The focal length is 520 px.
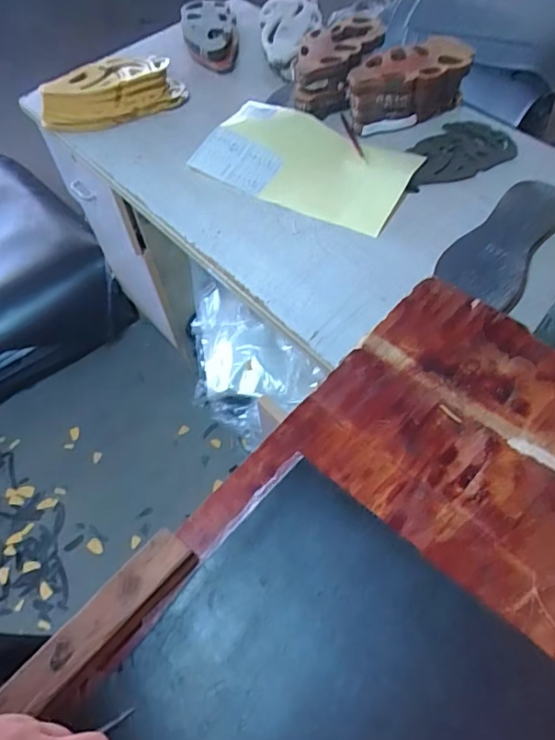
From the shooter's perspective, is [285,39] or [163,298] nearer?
[285,39]

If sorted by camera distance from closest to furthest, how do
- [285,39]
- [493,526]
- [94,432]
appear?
[493,526]
[285,39]
[94,432]

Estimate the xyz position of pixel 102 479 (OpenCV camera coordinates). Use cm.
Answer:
(-48.4, 30.3, 144.0)

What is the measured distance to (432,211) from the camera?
789mm

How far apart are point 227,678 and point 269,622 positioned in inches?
1.84

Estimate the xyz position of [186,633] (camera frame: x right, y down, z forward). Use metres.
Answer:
(-0.069, 0.197, 0.391)

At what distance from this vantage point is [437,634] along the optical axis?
37.3 centimetres

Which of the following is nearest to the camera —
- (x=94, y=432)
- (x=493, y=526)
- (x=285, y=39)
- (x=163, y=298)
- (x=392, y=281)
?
(x=493, y=526)

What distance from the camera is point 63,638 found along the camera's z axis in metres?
0.373

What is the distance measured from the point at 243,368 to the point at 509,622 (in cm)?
80.2

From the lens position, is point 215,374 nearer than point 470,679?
No

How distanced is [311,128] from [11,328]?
103.0cm

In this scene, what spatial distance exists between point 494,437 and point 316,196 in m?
0.530

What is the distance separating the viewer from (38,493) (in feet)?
4.668

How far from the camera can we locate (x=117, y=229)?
1145 mm

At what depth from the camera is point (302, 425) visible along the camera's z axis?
1.558 ft

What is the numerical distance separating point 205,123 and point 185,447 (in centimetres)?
85.4

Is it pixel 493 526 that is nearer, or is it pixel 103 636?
pixel 103 636

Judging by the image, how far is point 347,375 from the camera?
49.9 cm

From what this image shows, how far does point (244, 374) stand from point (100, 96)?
1.973 ft

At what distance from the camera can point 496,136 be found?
0.878 m

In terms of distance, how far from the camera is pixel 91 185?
105.7 centimetres

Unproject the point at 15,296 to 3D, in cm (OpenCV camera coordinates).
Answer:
(-73.7, -20.8, 146.5)
